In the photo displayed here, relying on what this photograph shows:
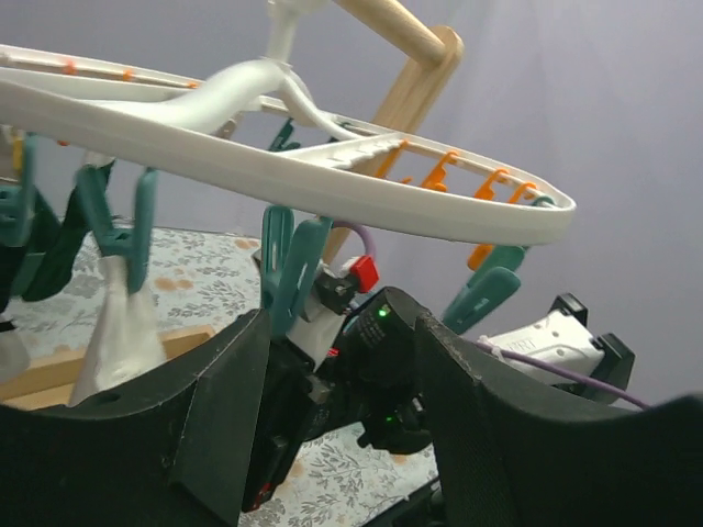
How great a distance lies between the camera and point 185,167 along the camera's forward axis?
147 mm

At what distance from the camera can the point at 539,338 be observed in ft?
1.400

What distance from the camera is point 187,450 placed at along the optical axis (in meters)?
0.075

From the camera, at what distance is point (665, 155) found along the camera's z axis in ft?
2.444

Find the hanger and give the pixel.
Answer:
(363, 203)

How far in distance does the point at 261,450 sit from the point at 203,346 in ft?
0.549

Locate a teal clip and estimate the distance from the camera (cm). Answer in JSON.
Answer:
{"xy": [291, 269], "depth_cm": 22.9}

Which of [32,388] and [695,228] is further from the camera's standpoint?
[695,228]

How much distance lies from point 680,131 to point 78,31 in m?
1.001

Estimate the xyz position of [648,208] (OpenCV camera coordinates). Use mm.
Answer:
(546, -106, 759)

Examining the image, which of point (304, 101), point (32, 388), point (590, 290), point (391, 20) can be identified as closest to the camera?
point (304, 101)

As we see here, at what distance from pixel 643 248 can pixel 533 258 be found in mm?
192

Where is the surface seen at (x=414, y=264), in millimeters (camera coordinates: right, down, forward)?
(180, -9, 1081)

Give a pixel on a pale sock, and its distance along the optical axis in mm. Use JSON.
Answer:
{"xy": [119, 329], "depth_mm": 170}

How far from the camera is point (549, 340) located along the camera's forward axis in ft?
1.393

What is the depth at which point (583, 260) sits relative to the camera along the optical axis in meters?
0.827

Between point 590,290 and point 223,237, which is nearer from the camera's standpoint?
point 590,290

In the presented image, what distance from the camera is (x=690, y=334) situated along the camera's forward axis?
718 mm

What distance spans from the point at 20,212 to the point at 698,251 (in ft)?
2.973

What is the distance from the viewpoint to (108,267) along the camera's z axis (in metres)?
0.171
